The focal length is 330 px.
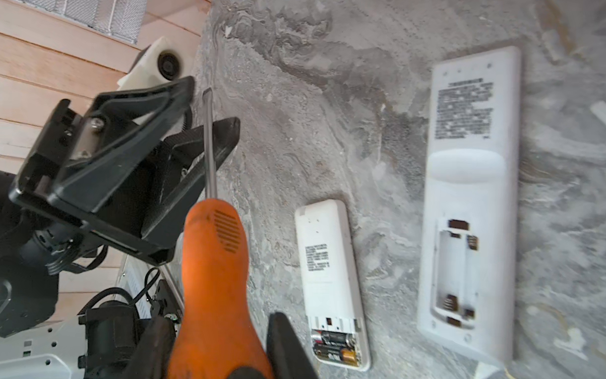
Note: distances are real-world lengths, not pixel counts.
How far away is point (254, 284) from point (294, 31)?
0.958ft

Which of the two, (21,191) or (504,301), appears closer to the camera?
(21,191)

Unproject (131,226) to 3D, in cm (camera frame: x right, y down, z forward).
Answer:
(-9.4, 2.0, 16.9)

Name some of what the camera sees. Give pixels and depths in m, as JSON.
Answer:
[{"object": "orange screwdriver", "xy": [211, 264], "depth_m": 0.097}, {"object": "small remote", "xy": [327, 258], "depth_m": 0.321}, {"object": "long remote", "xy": [471, 187], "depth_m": 0.249}]

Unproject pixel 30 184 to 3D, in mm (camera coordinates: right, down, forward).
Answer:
(-139, -1, 142)

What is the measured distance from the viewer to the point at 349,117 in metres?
0.340

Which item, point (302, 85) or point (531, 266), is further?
point (302, 85)

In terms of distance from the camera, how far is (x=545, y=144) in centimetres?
24.5

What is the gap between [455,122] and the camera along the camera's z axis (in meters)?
0.258

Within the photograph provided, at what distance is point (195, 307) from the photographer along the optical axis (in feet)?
0.285

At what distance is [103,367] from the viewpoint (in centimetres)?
38.6

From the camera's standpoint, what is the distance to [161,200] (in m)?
0.176

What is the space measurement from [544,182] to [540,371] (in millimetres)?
99

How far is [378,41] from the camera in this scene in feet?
1.066

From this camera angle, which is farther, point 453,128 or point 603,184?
point 453,128

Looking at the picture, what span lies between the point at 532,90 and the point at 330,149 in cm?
15.6

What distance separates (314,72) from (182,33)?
396mm

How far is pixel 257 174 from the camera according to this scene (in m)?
0.428
